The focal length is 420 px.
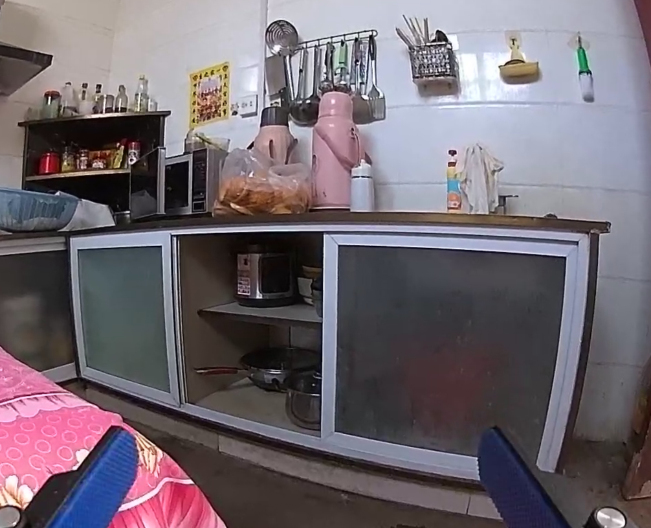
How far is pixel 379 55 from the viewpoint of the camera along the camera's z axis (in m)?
1.504

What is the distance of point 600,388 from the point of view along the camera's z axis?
1198mm

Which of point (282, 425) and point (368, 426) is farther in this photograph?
point (282, 425)

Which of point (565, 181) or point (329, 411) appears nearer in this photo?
point (329, 411)

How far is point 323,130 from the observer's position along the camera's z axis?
133.0 centimetres

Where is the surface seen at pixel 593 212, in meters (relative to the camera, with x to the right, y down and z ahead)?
(0.893, -0.194, 1.202)

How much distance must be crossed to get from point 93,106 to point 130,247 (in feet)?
3.886

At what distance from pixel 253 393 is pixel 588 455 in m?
1.207

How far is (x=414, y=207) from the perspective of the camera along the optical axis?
148.8 cm

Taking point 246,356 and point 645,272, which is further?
point 246,356

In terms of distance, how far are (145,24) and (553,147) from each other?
7.376 ft

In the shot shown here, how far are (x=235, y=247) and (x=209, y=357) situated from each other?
0.402m

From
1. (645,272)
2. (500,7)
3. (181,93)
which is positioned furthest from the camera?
(181,93)

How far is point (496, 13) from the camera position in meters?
1.288

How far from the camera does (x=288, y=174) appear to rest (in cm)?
119.4

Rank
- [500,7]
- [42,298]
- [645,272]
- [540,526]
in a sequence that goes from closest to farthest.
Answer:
[540,526] < [645,272] < [500,7] < [42,298]

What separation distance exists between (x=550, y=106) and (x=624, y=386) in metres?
0.995

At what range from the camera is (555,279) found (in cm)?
80.5

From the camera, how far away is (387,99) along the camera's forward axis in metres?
1.506

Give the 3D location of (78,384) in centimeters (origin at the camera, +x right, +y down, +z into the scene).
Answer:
(-106.8, 49.7, 154.4)

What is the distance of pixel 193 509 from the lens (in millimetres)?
412

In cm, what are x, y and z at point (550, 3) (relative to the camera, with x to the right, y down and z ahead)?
(83.6, -99.7, 118.9)

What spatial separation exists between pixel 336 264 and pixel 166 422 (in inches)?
34.33
